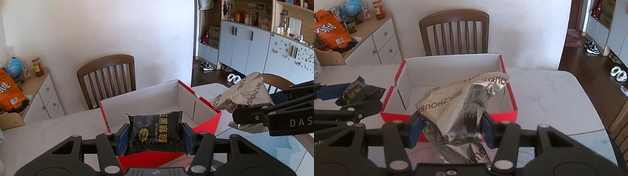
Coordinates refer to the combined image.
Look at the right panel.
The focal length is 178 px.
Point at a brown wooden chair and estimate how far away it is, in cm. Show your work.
Pixel: (454, 31)
Opposite edges: (421, 33), (488, 30)
Size in pixels = sqrt((488 - 421)**2 + (33 - 30)**2) = 67 px
Actual size ~ 43.5 cm
Depth = focal length * actual size / size in pixels = 178 * 43.5 / 67 = 115.6 cm
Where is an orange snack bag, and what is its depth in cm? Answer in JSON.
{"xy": [331, 29], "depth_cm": 66.0}
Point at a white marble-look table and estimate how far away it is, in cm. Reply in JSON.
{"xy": [539, 82], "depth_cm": 51.9}
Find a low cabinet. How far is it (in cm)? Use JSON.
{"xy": [380, 39], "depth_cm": 104.5}
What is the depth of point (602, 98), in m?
1.286
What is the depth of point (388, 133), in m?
0.082
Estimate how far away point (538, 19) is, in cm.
106.4
